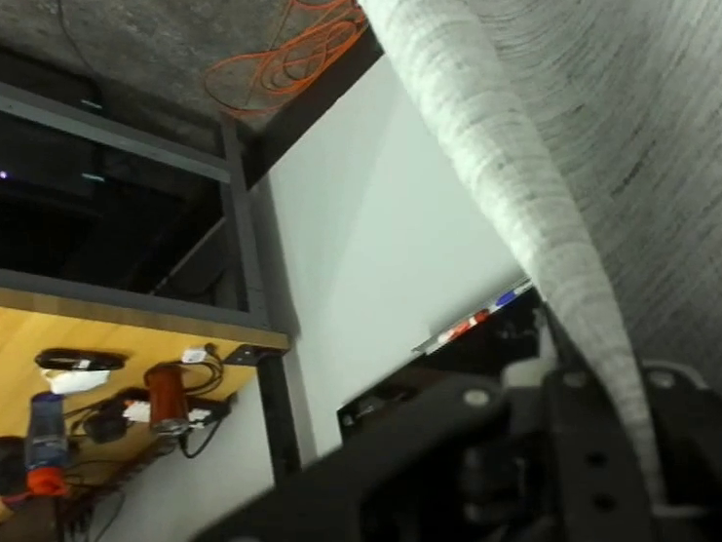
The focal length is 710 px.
camera range to the spot at pixel 371,326	1.6 m.
the spot at pixel 683,396 depth from viewpoint	0.1 m.
camera depth of the spot at pixel 38,332	1.6 m.
the spot at pixel 335,326 depth (from camera)	1.7 m.
real distance the spot at pixel 181,340 to the spot at pixel 331,387	0.4 m.
sensor-to-spot at pixel 181,340 distance	1.7 m.
the spot at pixel 194,225 depth from viewpoint	2.2 m.
the spot at pixel 331,387 camera range	1.7 m.
